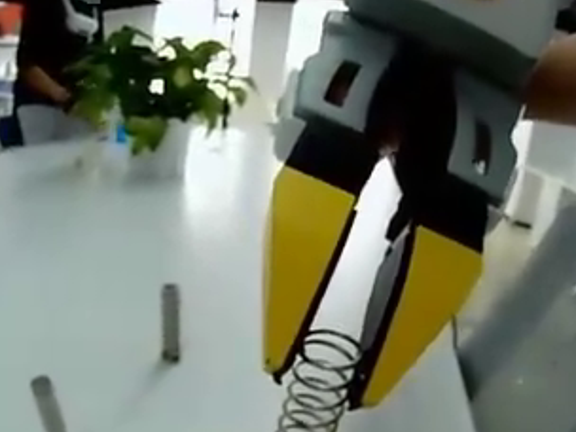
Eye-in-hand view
Give the depth of point (444, 288) relative to the camera. In cm, please. Return JSON.
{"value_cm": 9.3}
Give the depth of the plant @ (154, 84) relative to the camera. In cm, please. Return JSON.
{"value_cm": 75.2}
how much further back is point (52, 114) compared to point (143, 391)
In cm, please. Return JSON.
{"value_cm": 98.0}
For this image, is point (71, 300) less than 19 centimeters away from the camera? Return JSON.
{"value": false}
Point (241, 211) is it farther from camera than point (118, 410)? Return JSON.
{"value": true}
Can you estimate how far the plant @ (154, 84) is from point (52, 114) in cm? Return JSON.
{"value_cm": 72.8}
